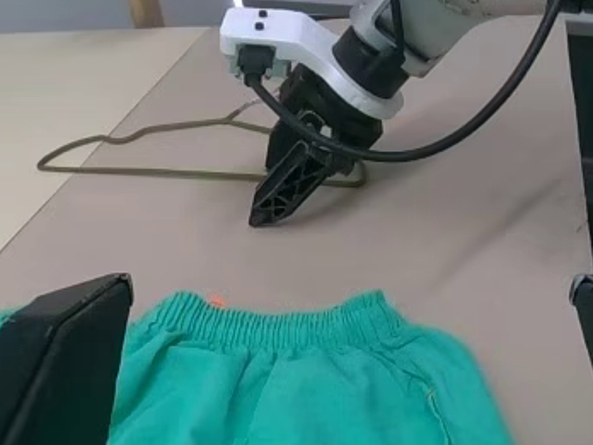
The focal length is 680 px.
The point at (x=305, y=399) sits 11.8 inches from the camera.
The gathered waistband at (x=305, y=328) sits 13.3 inches from the camera.
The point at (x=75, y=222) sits 18.6 inches from the camera.
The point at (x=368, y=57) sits 15.4 inches from the camera.
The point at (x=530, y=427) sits 11.2 inches from the camera.
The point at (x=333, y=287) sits 15.0 inches from the camera.
